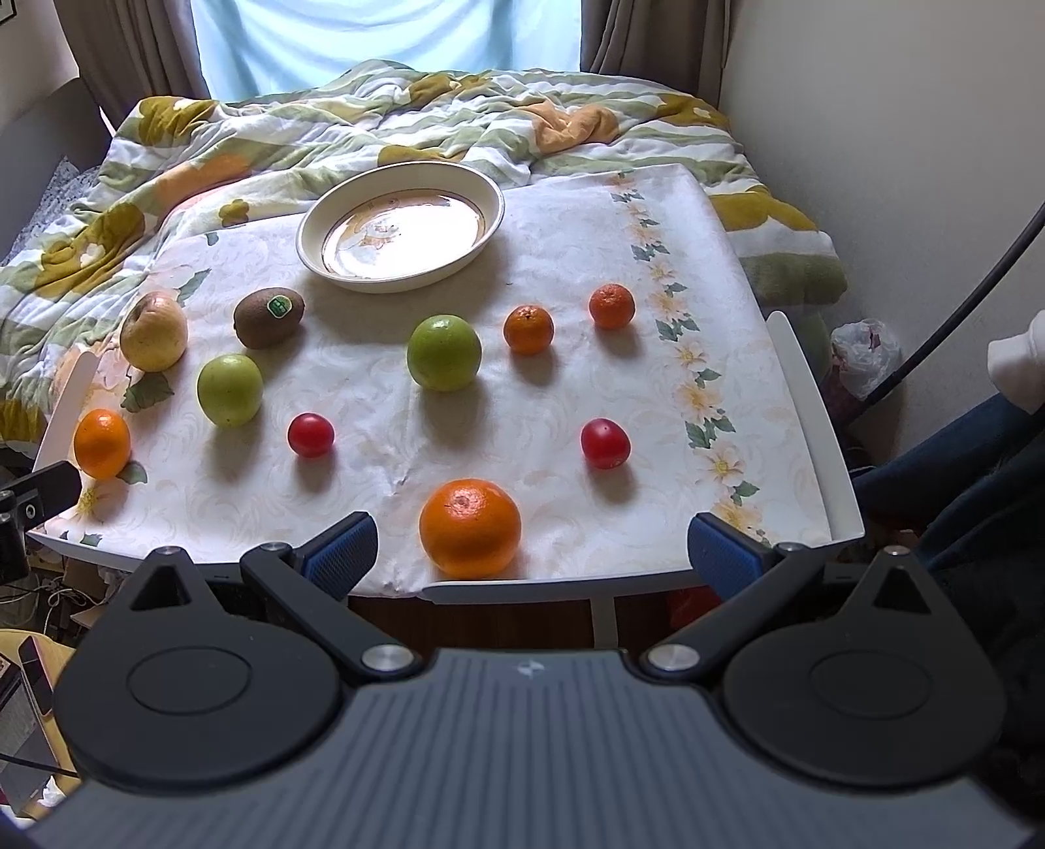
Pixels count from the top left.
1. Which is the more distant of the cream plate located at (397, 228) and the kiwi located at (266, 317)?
cream plate
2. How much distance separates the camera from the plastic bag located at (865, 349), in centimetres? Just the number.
71.9
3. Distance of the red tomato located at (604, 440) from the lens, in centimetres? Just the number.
30.3
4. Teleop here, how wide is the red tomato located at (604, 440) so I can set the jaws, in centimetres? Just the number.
2.9
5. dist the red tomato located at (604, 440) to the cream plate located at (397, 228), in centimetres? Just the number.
30.0
